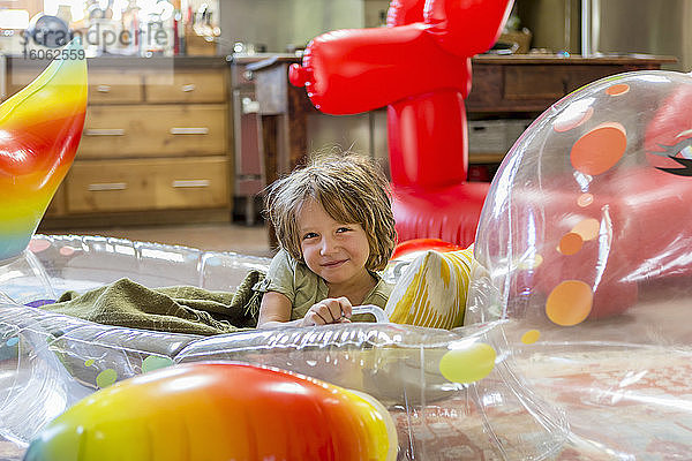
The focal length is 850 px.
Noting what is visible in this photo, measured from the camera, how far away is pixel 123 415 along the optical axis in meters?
0.72

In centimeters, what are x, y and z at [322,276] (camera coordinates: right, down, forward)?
(-3, 7, 121)

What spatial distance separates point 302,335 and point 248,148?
10.8 ft

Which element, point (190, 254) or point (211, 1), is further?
point (211, 1)

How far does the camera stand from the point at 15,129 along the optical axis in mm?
1295

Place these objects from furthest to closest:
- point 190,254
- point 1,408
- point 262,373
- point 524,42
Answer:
point 524,42
point 190,254
point 1,408
point 262,373

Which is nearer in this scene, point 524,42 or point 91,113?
point 91,113

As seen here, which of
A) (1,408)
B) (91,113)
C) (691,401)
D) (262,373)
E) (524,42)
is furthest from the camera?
(524,42)

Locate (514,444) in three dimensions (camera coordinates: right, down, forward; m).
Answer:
(0.18, 0.23, 0.90)

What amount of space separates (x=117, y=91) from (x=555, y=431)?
352 cm

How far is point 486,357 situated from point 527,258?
0.11m

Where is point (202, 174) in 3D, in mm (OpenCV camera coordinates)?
(-710, -277, 4195)

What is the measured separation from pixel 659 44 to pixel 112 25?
2.88 m

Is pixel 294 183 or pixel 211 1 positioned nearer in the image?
pixel 294 183

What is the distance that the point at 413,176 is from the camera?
79.0 inches

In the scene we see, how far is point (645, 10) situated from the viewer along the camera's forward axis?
4539 millimetres

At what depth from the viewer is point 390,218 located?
1.26 m

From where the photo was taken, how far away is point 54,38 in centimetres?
429

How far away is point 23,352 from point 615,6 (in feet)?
13.8

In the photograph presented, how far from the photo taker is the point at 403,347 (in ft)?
2.89

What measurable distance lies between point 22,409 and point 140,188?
3.05 metres

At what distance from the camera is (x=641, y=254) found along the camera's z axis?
0.87 m

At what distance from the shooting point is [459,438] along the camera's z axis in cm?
89
